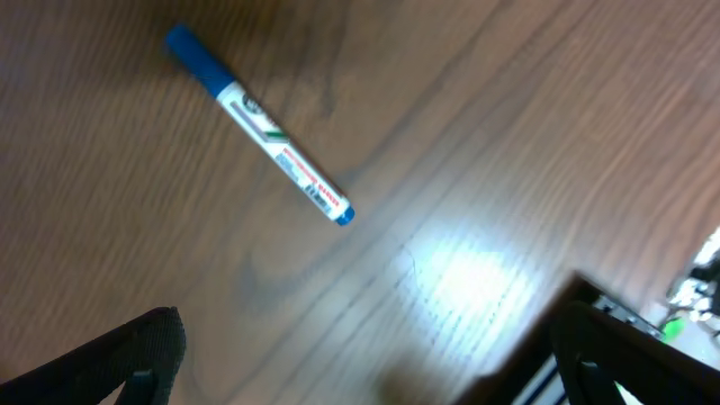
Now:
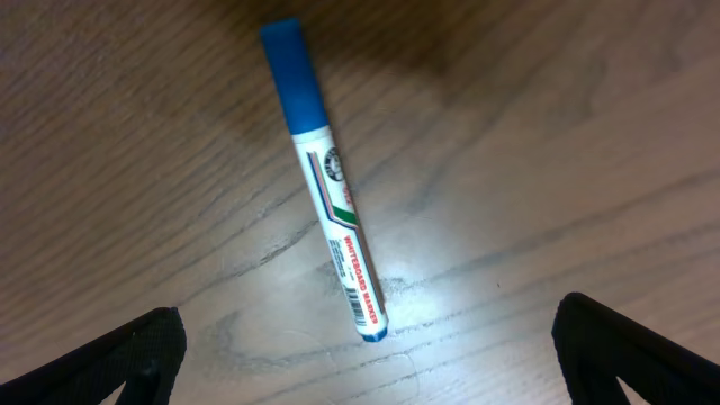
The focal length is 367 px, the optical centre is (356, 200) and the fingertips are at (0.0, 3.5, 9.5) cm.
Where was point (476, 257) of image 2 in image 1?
[392, 125]
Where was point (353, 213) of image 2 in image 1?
[282, 132]
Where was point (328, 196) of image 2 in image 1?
[257, 126]
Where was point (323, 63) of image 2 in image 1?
[217, 45]
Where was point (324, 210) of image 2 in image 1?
[259, 137]
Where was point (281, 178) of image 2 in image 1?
[229, 136]
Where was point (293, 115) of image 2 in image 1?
[209, 84]
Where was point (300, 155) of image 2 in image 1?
[227, 108]
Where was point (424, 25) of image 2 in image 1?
out of view
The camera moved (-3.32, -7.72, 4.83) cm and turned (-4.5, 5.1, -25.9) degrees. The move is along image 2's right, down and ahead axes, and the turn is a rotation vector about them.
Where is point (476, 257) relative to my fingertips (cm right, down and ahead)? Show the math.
Same point in image 1: (392, 125)
Lens distortion: small
Corrected for the turn = (392, 125) rotated by (4.5, -5.1, 25.9) degrees = (396, 113)
Parallax in y = 113 − 257 = -144 px
Pixels from centre = 113 − 200 = -87 px
Depth = (focal length × move down − pixels from centre × move ahead) ÷ parallax = (367 × (-7.72) − (-87) × 4.83) ÷ (-144) = (-2833.24 − (-420.21)) ÷ (-144) = -2413.03 ÷ (-144) = 16.8 cm
Right of the camera = (x − centre x) × depth ÷ focal length = (476 − 356) × 16.8 ÷ 367 = 5.5 cm
Down from the camera = (y − centre y) × depth ÷ focal length = (257 − 200) × 16.8 ÷ 367 = 2.6 cm
From the fingertips = (right, down, depth) − fingertips = (5.5, 2.6, 16.8) − (0.0, 3.5, 9.5) = (5.5, -0.9, 7.3) cm
If I closed now, would that point be between the fingertips? no
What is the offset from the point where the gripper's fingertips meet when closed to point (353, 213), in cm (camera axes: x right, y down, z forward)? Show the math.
Same point in image 1: (282, 132)
Lens distortion: small
Corrected for the turn = (282, 132) rotated by (4.5, -5.1, 25.9) degrees = (292, 67)
Parallax in y = 67 − 213 = -146 px
Pixels from centre = 67 − 200 = -133 px
Depth = (focal length × move down − pixels from centre × move ahead) ÷ parallax = (367 × (-7.72) − (-133) × 4.83) ÷ (-146) = (-2833.24 − (-642.39)) ÷ (-146) = -2190.85 ÷ (-146) = 15.0 cm
Right of the camera = (x − centre x) × depth ÷ focal length = (353 − 356) × 15.0 ÷ 367 = -0.1 cm
Down from the camera = (y − centre y) × depth ÷ focal length = (213 − 200) × 15.0 ÷ 367 = 0.5 cm
From the fingertips = (right, down, depth) − fingertips = (-0.1, 0.5, 15.0) − (0.0, 3.5, 9.5) = (-0.1, -3.0, 5.5) cm
If I closed now, would that point be between the fingertips? no
